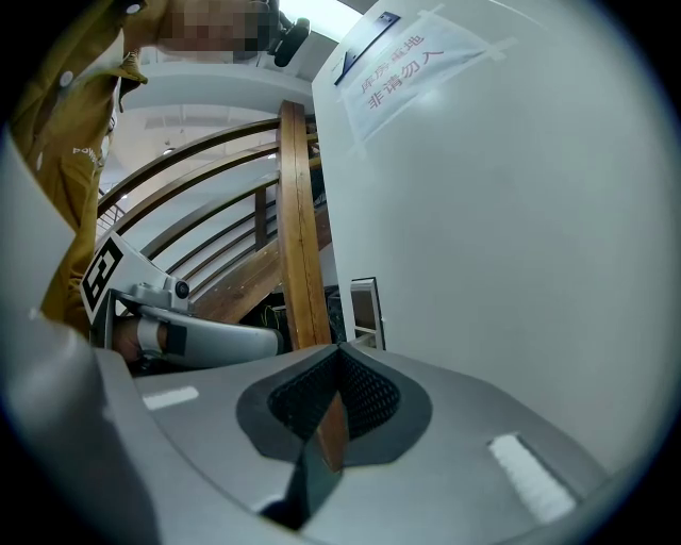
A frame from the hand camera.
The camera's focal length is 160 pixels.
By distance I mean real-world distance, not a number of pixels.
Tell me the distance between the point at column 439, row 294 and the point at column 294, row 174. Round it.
That's roughly 79 centimeters.
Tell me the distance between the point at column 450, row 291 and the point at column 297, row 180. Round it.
That's roughly 78 centimeters.
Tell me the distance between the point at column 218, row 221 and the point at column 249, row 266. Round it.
That's roughly 160 centimeters.
